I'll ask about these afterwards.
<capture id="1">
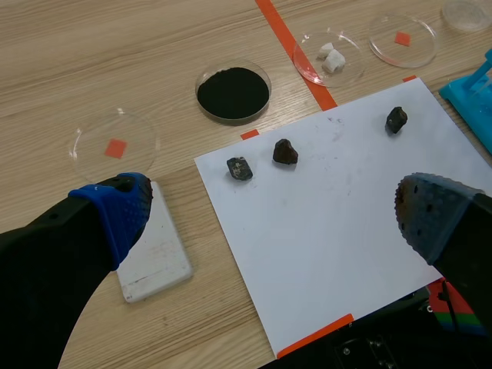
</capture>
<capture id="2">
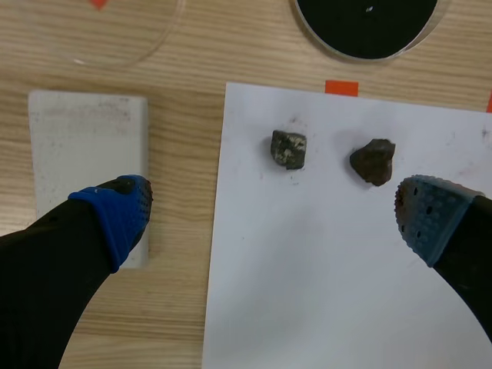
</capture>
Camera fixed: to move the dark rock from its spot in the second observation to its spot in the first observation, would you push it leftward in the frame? Yes.
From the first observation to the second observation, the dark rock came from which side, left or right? Left.
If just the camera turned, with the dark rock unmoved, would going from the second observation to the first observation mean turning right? Yes.
